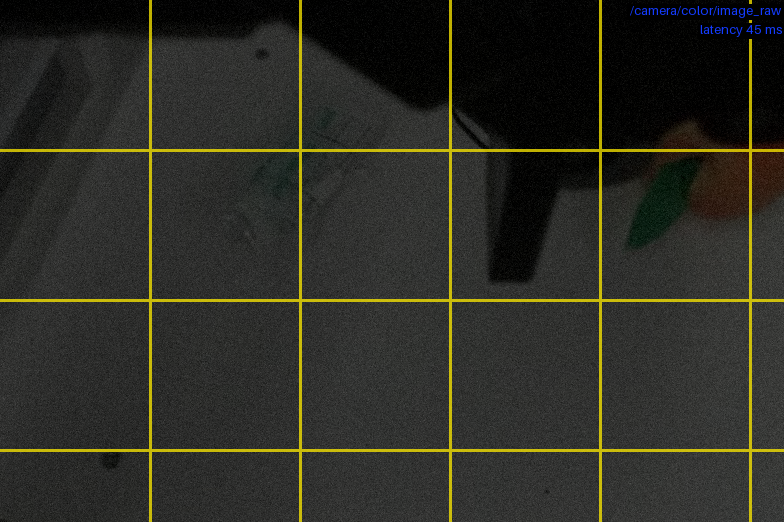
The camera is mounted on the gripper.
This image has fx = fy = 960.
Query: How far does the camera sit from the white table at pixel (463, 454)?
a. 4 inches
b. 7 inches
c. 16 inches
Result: c
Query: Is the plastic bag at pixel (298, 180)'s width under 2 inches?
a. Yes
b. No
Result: a
